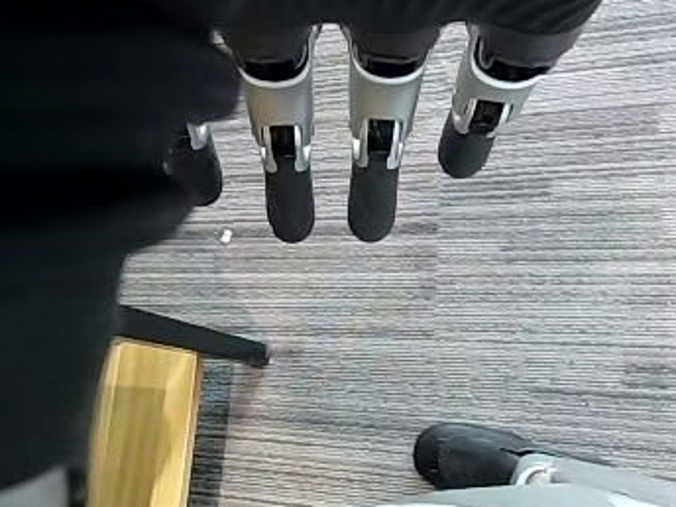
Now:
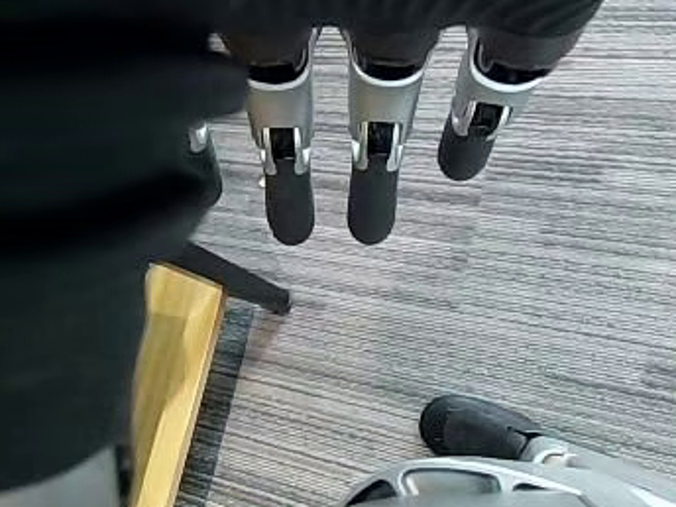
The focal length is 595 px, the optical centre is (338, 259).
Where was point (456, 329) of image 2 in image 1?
[435, 356]
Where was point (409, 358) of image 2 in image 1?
[393, 392]
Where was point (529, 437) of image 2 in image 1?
[521, 455]
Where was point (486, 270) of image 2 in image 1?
[455, 294]
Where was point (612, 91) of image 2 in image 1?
[548, 105]
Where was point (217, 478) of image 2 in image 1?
out of view
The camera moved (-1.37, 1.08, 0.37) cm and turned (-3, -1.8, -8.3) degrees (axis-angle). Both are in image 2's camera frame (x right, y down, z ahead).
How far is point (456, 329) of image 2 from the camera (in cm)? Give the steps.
Match in image 1: (435, 356)
Lens distortion: small
Without the rotation = (435, 356) rotated by (3, 1.8, 8.3) degrees = (441, 339)
Shift in x = 441 - 456 = -15 px
Pixels from centre = 441 - 338 = 103 px
Depth = (focal length * move right - pixels from centre * move ahead) / shift = (595 * (-1.37) - 103 * 0.37) / (-15) = (-815.15 - 38.11) / (-15) = -853.26 / (-15) = 56.9 cm
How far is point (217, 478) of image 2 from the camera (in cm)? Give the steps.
Match in image 1: out of view, so can't triangulate
Depth ~ 62.4 cm
